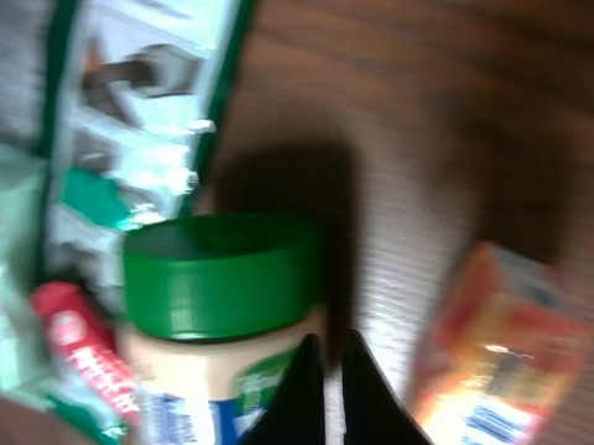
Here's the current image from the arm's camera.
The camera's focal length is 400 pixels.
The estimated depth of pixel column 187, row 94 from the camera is 16 centimeters.
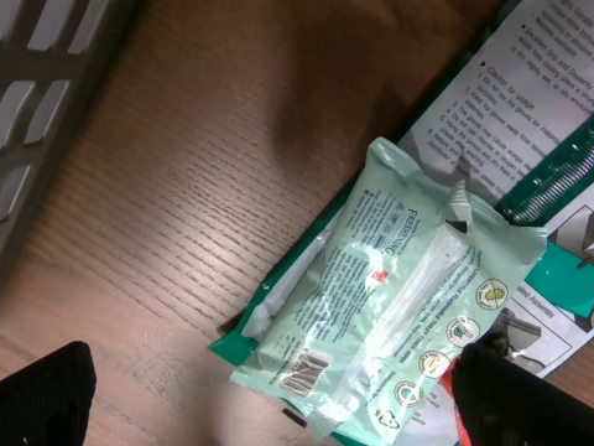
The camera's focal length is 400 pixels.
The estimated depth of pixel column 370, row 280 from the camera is 17 centimeters.
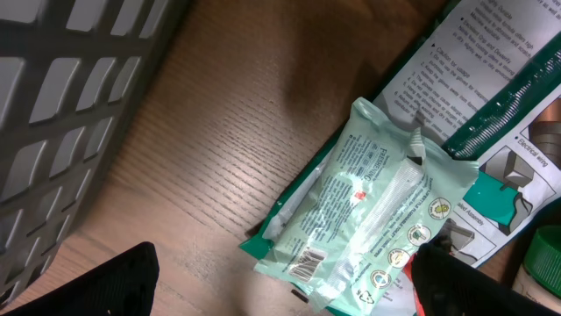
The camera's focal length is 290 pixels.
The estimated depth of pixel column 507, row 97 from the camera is 16 centimeters.
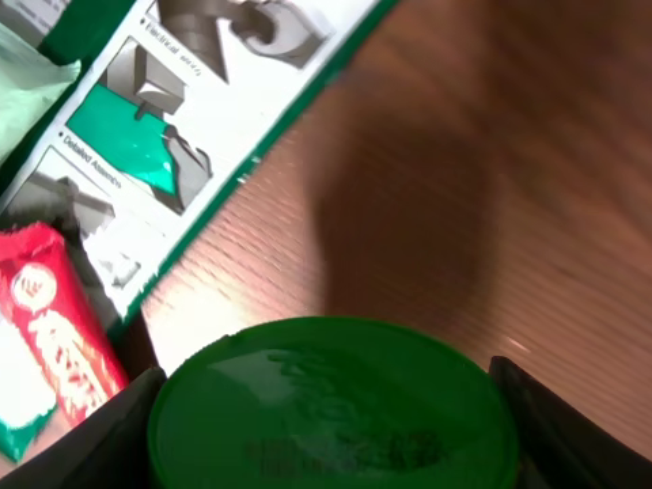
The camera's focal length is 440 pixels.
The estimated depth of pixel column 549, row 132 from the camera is 17 centimeters.
